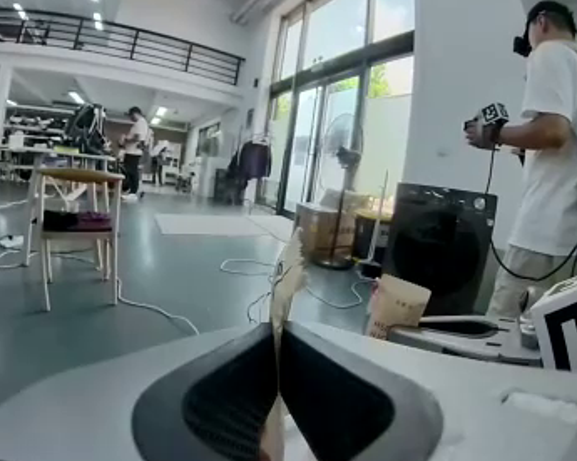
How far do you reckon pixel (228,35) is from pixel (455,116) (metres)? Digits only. 5.36
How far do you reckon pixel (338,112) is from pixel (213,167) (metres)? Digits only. 3.18
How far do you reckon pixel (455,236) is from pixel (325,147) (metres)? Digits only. 2.61
